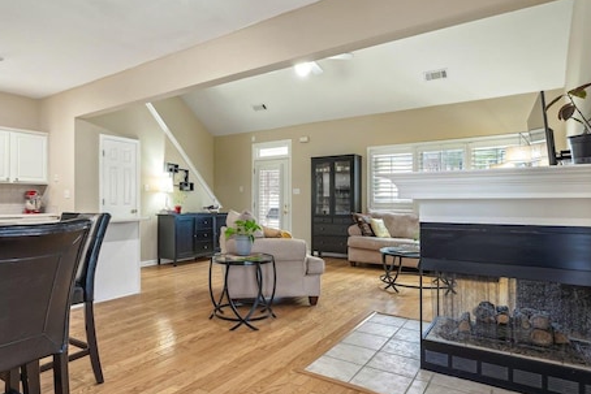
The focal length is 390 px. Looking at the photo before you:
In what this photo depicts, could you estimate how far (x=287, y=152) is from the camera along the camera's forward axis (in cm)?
848

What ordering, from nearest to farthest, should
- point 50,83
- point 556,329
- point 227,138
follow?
point 556,329 → point 50,83 → point 227,138

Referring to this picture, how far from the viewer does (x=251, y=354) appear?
276 centimetres

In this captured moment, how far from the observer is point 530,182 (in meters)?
2.28

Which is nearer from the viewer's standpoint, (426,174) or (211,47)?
(426,174)

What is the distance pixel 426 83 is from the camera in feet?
21.8

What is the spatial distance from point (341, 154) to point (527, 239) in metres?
5.64

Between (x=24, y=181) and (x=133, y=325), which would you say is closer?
(x=133, y=325)

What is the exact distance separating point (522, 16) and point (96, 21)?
4.90 metres

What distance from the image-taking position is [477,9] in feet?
8.36

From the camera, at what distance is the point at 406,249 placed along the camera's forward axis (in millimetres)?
5007

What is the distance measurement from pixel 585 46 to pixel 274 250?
342cm

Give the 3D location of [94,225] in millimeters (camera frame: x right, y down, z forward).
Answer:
(-1178, 167, 2126)

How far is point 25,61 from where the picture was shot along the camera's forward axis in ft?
13.0

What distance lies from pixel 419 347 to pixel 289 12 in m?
2.80

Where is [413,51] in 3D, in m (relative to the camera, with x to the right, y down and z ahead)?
(1.71, -2.16, 6.01)

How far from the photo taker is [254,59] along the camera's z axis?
3403 mm

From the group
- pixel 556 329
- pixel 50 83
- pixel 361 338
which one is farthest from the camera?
pixel 50 83

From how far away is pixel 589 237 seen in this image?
2.22 m

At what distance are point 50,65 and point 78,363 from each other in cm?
335

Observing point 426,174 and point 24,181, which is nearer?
point 426,174

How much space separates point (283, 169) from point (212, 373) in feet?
20.8

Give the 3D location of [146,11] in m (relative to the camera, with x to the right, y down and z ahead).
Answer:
(-1.24, -1.54, 3.09)
